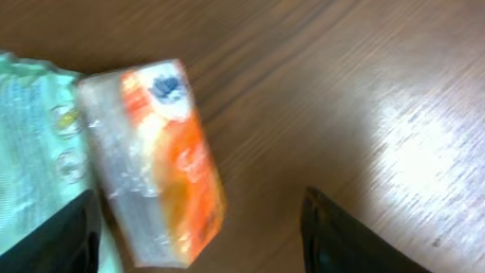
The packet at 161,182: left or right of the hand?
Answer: Left for the packet at 161,182.
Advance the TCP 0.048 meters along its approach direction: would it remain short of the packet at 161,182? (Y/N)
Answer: N.
